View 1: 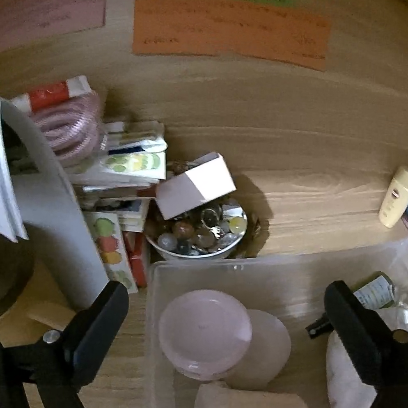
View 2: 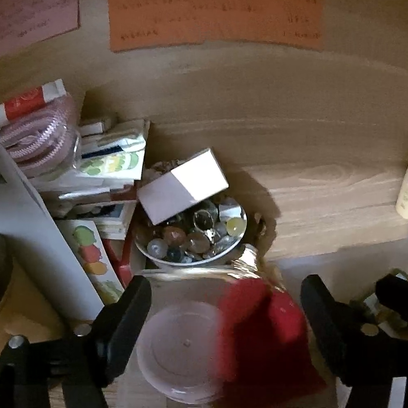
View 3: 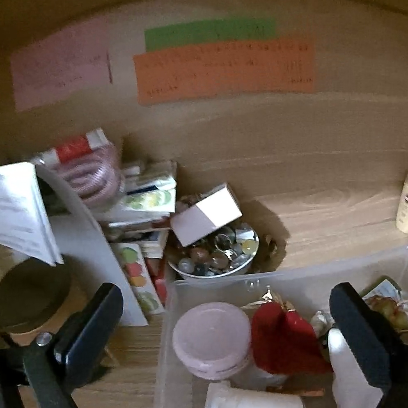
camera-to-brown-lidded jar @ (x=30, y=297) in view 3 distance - 6 in
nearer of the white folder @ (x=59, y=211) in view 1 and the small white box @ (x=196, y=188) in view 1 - the white folder
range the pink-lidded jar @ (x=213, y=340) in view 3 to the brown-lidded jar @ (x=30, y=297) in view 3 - 6 in
